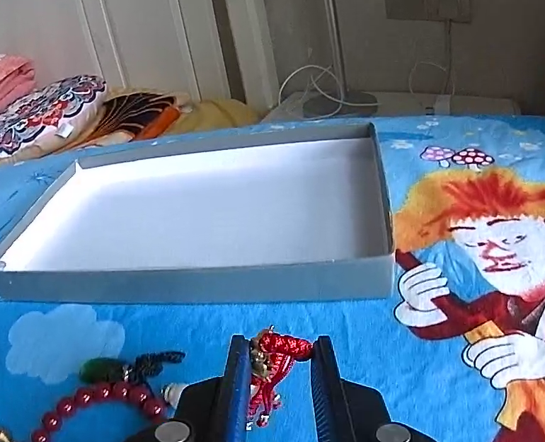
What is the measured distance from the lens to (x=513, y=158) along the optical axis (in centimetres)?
33.4

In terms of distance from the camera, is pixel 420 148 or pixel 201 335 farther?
pixel 420 148

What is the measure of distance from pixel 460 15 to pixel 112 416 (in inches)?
34.12

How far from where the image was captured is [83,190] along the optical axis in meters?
0.392

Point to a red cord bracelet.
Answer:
(273, 368)

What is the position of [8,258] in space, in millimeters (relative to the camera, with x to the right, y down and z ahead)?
(-209, 27, 301)

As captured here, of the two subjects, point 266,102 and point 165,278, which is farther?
point 266,102

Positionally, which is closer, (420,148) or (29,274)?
(29,274)

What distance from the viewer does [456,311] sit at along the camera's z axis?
217 millimetres

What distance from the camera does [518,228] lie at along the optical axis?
263 millimetres

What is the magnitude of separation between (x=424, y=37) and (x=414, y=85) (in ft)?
0.358

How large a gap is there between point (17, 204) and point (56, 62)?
0.963m

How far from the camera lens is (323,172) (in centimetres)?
34.8

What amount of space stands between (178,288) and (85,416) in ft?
0.299

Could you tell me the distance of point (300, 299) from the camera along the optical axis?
241 millimetres

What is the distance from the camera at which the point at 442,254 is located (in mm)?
254

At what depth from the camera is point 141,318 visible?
25.3cm

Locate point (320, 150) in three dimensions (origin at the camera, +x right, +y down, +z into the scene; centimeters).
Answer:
(4.0, -5.9, 36.3)
